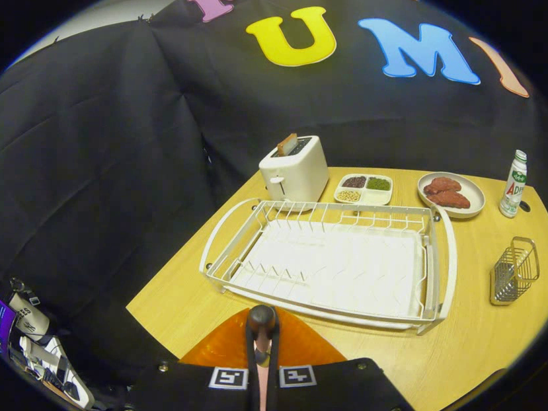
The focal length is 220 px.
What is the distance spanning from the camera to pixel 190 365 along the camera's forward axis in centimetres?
6.0

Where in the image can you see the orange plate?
(231, 345)

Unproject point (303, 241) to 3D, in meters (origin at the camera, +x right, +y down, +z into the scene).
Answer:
(0.067, 0.091, 0.471)

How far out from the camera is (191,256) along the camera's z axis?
1.740 feet

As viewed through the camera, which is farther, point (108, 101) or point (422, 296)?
point (108, 101)

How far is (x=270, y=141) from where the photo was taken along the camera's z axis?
0.872 meters

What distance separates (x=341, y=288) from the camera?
33.9 cm

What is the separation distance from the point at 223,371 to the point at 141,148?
0.933 m

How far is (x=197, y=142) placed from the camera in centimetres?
97.1

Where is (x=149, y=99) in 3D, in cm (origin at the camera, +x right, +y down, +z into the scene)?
(-52.9, -55.0, 72.2)

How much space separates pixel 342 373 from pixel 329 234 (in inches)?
16.64

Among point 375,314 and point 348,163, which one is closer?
point 375,314

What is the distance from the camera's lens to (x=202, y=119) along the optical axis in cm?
92.3

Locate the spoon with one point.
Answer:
(261, 322)

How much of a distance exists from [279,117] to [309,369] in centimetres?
85.3

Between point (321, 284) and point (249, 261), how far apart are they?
16.8cm

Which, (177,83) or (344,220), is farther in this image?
(177,83)

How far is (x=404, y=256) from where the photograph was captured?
13.80 inches

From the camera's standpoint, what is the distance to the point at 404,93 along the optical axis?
0.515 metres
